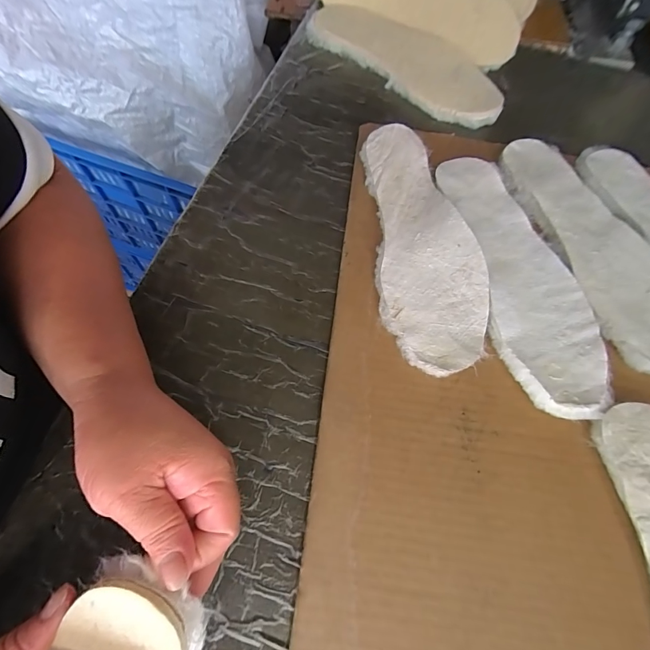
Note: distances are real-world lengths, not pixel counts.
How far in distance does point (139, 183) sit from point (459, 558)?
743 mm

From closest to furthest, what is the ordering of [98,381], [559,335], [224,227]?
1. [98,381]
2. [559,335]
3. [224,227]

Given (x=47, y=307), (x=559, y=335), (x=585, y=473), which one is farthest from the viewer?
(x=559, y=335)

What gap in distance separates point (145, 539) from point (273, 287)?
0.220 metres

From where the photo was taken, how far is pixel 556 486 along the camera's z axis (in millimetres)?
278

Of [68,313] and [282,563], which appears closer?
[68,313]

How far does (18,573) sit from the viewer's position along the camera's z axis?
0.232 metres

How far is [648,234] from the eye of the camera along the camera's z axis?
37.1 centimetres

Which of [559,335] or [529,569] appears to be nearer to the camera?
[529,569]

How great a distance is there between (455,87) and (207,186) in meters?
0.336

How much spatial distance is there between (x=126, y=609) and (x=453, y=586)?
8.04 inches

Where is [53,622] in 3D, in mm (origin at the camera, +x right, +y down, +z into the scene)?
(-131, 144, 173)

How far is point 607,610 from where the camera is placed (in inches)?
9.66

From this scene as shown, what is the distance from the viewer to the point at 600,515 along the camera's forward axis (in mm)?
270

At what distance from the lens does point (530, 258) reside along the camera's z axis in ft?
1.135

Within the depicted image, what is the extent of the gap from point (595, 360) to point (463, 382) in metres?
0.114

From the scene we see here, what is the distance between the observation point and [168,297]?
0.324m

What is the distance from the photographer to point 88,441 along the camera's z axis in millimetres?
183

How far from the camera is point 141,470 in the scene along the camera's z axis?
0.177 m

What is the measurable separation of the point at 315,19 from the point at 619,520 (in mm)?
658

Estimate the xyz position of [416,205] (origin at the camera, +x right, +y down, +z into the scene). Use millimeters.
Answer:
(94, -123, 367)

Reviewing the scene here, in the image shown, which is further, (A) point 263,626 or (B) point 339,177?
(B) point 339,177

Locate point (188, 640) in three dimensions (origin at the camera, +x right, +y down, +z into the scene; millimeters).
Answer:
(-65, 150, 170)
